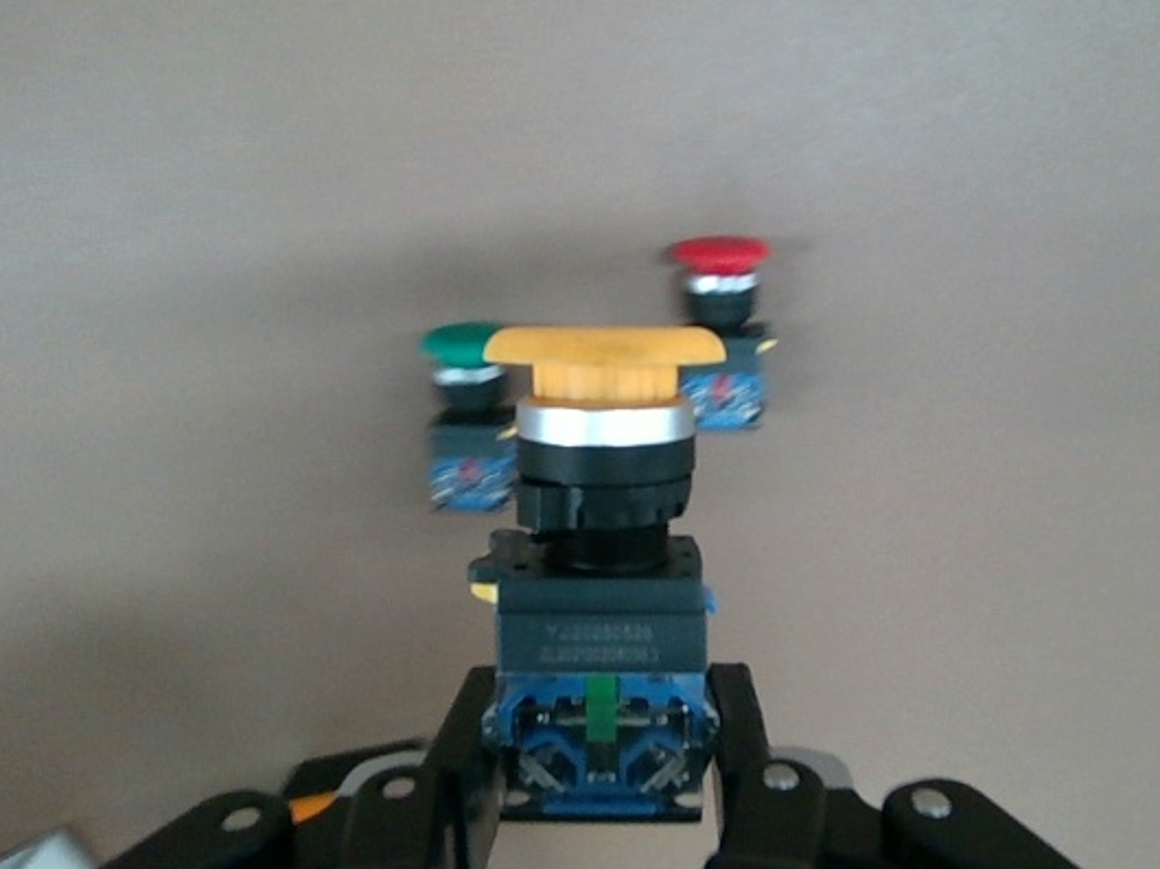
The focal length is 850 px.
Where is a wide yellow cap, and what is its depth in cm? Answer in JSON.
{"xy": [605, 362], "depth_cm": 13.9}
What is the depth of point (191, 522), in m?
0.409
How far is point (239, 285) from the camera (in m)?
0.375
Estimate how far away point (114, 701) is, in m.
0.440
